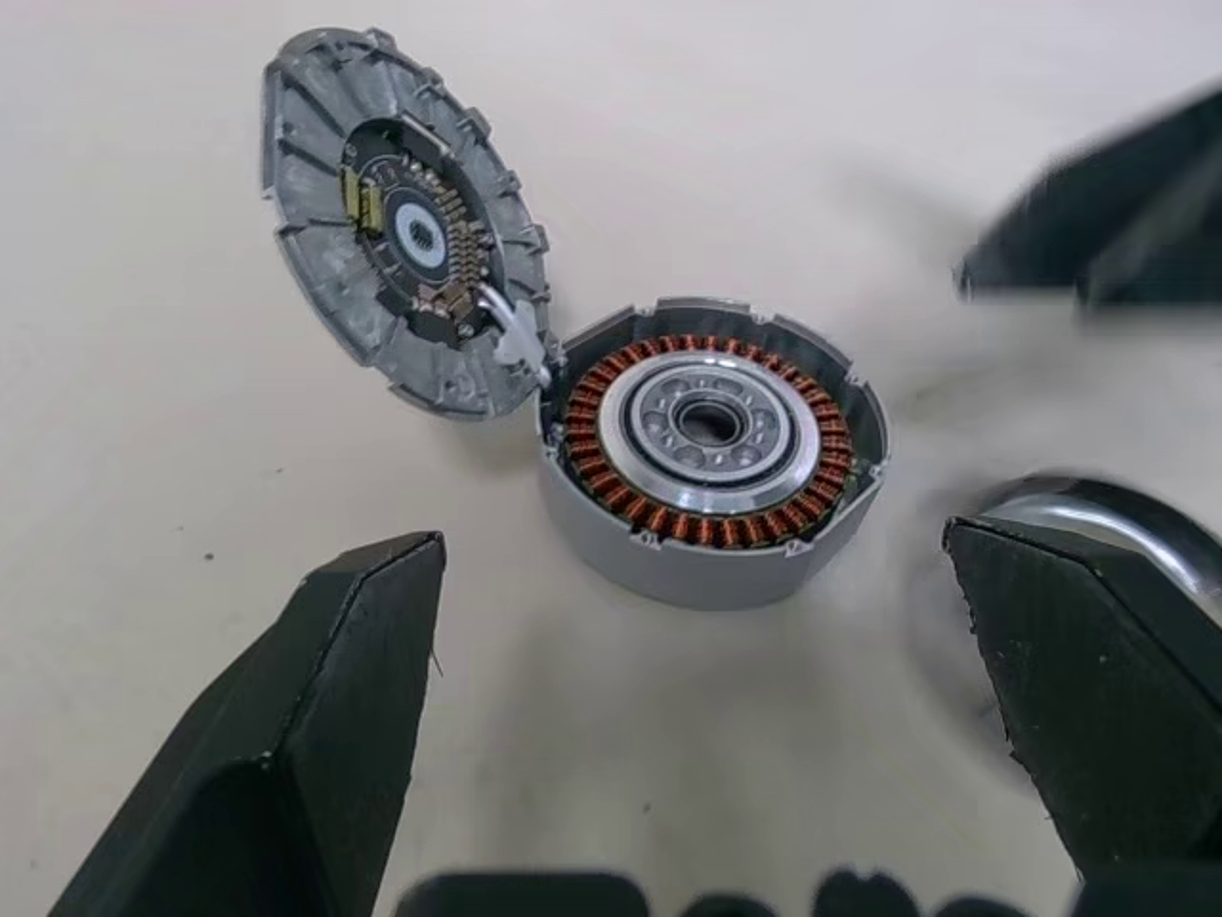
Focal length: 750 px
What's the grasp width for the copper-wound motor housing near (676, 507)? (Unit: millimetres) Answer: 87 mm
dist the copper-wound motor housing near (676, 507) to the lid near (413, 247)? (Unit: millimetres) Answer: 85 mm
What's the distance from my viewpoint to the lid? (Unit: millimetres) Answer: 169 mm
